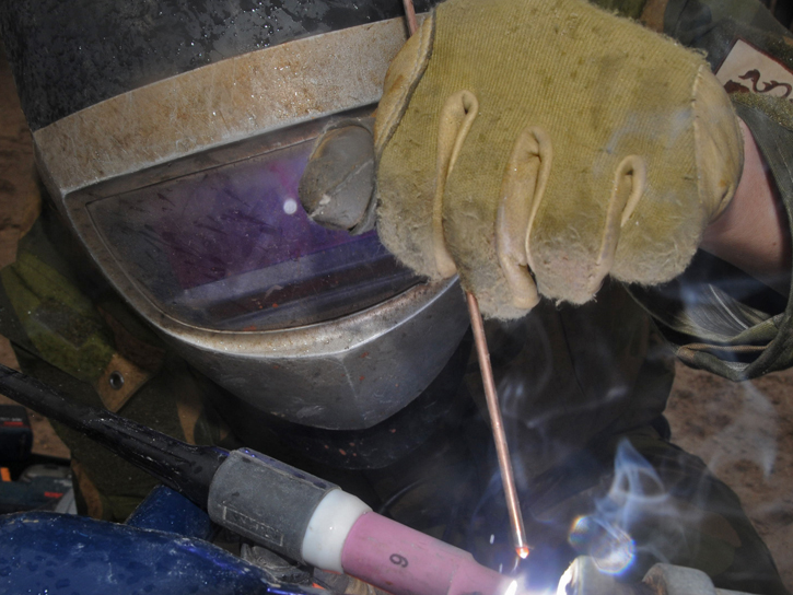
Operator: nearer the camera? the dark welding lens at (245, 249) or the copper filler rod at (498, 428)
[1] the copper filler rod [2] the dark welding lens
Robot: [1]
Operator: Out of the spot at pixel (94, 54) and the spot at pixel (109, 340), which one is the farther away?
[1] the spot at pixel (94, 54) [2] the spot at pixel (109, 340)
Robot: [2]
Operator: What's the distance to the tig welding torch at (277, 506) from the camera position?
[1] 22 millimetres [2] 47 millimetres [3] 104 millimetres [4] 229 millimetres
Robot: [4]
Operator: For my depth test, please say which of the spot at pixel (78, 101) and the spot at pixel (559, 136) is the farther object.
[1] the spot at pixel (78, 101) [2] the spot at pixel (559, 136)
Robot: [1]
